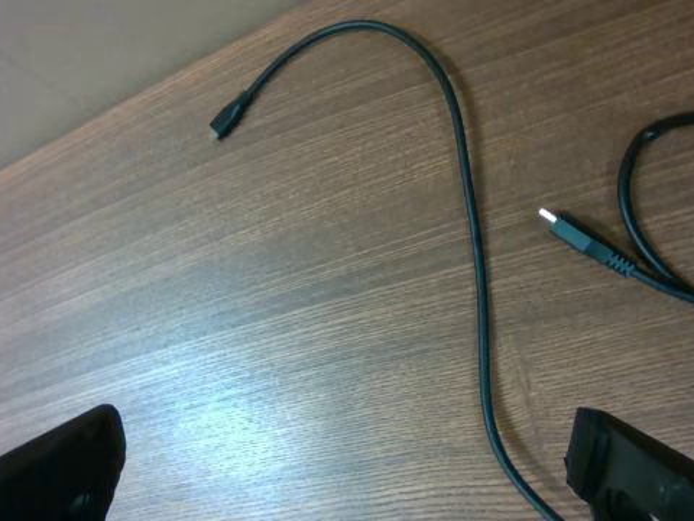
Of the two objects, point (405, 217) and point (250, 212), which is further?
point (250, 212)

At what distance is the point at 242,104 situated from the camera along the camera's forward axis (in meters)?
0.357

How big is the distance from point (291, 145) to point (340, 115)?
0.041m

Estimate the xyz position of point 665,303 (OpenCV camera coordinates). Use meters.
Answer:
(0.156, 0.021, 0.225)

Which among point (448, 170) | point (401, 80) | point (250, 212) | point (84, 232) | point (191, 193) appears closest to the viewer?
point (448, 170)

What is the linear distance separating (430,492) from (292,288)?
14.5 cm

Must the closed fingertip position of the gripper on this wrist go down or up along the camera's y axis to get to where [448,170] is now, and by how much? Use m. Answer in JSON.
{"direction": "up", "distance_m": 0.090}

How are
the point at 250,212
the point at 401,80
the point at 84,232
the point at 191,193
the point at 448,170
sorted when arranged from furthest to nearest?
1. the point at 84,232
2. the point at 191,193
3. the point at 250,212
4. the point at 401,80
5. the point at 448,170

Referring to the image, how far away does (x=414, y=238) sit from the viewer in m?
0.283

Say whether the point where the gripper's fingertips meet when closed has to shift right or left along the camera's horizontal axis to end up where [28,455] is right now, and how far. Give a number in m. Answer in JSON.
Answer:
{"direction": "left", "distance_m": 0.049}

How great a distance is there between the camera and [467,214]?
10.79 inches

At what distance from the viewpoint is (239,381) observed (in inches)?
12.07

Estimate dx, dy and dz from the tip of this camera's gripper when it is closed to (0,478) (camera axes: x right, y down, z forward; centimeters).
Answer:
(-4.8, -0.5, -3.1)

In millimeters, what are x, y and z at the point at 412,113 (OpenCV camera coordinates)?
(43, -95, 303)

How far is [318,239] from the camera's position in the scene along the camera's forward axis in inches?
12.13

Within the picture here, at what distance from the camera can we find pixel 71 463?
0.255 ft

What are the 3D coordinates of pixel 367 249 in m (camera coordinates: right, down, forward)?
(0.013, -0.007, 0.293)

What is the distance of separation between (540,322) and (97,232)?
347 millimetres

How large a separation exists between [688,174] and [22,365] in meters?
0.488

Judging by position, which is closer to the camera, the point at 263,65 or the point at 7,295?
the point at 263,65

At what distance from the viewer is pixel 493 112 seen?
0.282 metres

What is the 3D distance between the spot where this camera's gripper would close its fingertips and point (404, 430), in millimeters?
177

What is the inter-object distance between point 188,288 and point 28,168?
0.809 feet

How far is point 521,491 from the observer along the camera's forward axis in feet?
0.748

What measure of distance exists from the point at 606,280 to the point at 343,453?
6.76 inches

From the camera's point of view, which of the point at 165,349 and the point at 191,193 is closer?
the point at 165,349

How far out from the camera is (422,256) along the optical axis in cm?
27.8
